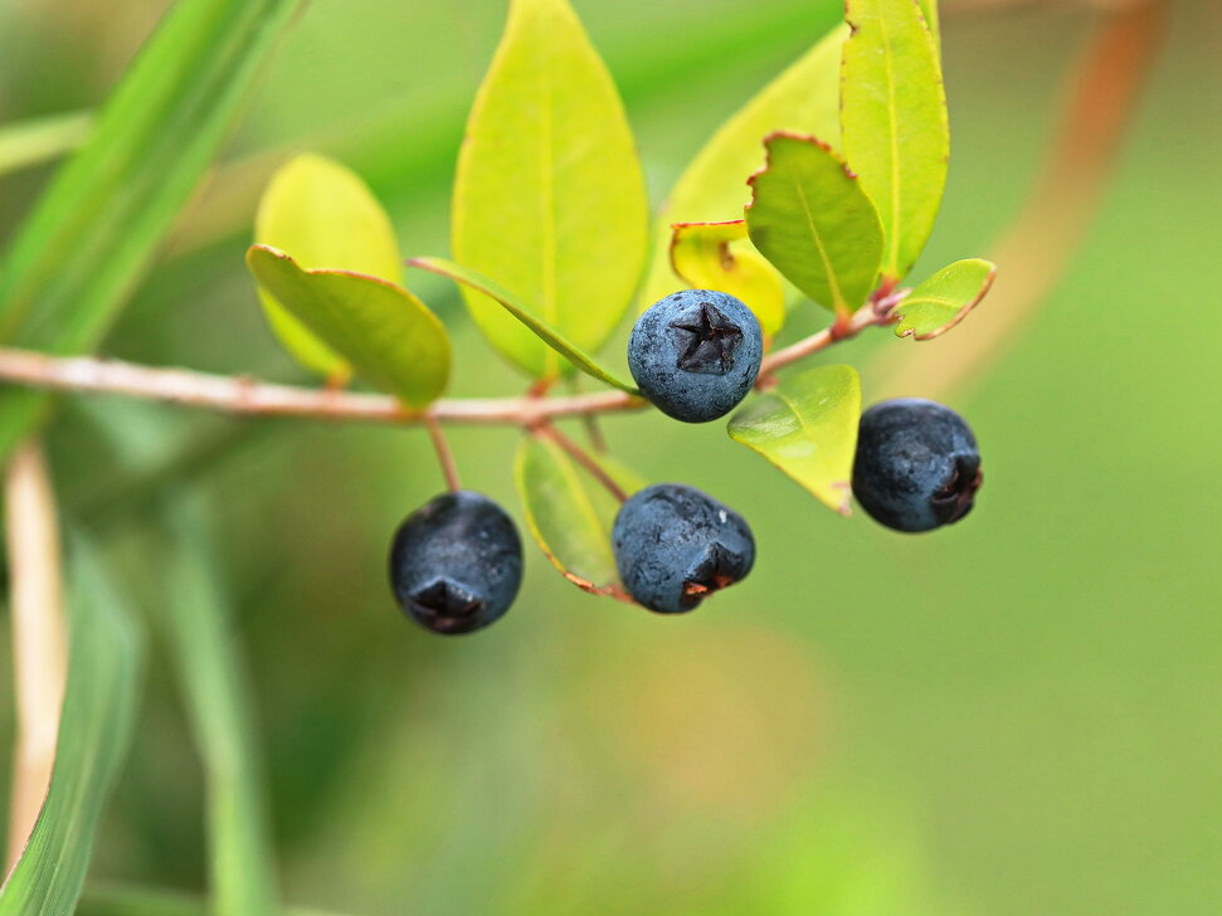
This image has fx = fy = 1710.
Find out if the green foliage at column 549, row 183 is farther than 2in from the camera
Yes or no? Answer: Yes
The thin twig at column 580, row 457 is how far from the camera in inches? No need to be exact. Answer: 4in
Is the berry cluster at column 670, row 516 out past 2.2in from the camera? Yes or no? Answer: Yes
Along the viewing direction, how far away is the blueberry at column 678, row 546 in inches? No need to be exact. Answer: 4in
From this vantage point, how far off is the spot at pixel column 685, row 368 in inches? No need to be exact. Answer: 4in
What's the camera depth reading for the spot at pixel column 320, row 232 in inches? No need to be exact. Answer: 5in
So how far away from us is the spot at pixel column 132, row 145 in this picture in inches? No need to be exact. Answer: 5in
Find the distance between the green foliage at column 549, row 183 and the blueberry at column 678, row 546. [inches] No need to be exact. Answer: 1in
